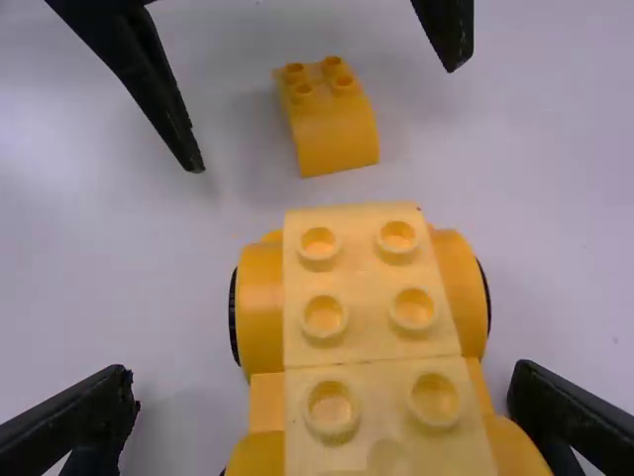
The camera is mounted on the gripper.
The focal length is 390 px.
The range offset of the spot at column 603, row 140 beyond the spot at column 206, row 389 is 5.4 cm.
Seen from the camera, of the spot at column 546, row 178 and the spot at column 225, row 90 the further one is the spot at column 225, row 90.
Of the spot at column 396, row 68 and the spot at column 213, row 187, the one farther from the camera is the spot at column 396, row 68.
